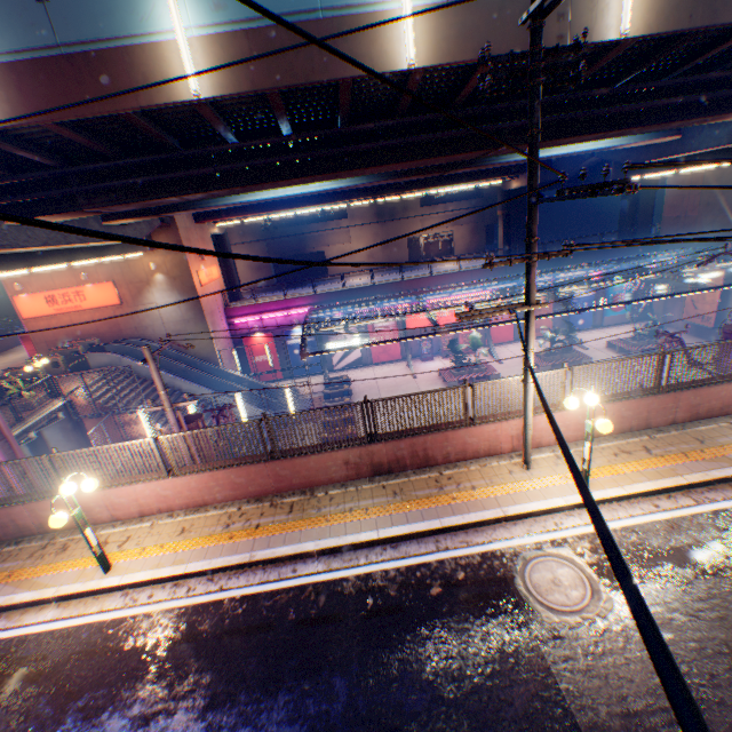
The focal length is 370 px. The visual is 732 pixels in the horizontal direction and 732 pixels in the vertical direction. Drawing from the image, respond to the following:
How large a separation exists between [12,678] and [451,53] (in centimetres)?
1517

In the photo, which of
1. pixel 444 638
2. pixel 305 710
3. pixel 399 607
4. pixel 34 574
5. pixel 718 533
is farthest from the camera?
pixel 34 574

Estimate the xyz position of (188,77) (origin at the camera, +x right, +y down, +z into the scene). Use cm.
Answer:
(-252, -409, 519)

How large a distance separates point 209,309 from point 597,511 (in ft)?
96.1

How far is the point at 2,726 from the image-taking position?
5.71 metres

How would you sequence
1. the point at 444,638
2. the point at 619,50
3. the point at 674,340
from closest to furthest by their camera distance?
the point at 444,638, the point at 619,50, the point at 674,340

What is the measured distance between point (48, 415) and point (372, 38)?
68.0 feet

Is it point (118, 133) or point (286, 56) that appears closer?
point (286, 56)

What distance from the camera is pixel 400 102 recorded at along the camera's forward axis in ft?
34.0

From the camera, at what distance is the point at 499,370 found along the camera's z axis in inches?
1132

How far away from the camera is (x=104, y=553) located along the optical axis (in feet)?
26.0

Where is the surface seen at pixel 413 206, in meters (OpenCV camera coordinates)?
(6.24, -20.98, 48.12)

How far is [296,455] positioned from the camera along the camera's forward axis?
358 inches

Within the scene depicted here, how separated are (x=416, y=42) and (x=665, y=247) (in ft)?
109

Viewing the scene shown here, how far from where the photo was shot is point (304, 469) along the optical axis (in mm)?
9352

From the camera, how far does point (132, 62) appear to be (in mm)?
8000

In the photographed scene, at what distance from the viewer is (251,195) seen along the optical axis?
17.0m

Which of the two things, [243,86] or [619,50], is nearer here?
[243,86]

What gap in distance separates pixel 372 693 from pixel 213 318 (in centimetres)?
2652

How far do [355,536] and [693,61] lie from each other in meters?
16.3

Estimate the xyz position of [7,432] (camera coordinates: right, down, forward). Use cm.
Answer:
(-1087, 203, 1109)

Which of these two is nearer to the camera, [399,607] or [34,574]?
[399,607]

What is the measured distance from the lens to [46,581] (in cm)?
797
